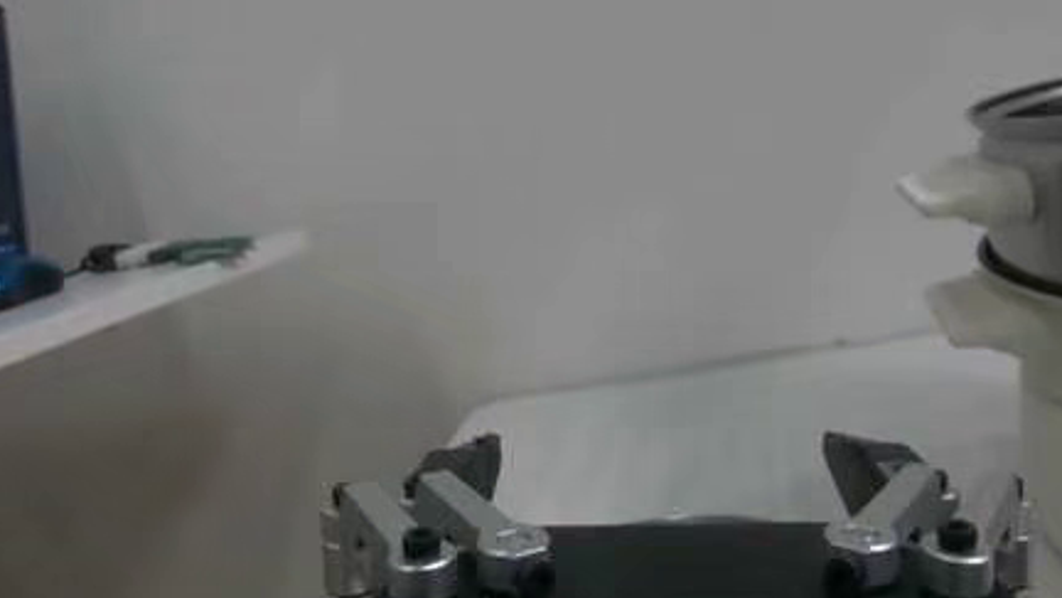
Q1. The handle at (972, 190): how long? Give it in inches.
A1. Approximately 2.3 in

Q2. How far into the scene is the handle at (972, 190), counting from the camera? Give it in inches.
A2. Approximately 13.8 in

